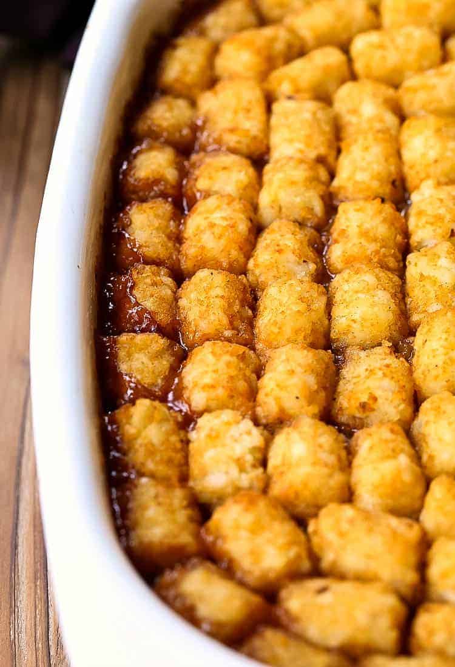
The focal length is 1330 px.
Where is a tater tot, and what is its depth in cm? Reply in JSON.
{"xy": [343, 615], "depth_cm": 32.4}
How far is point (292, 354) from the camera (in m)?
0.38
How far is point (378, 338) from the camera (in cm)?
39.3
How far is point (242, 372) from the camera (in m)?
0.38
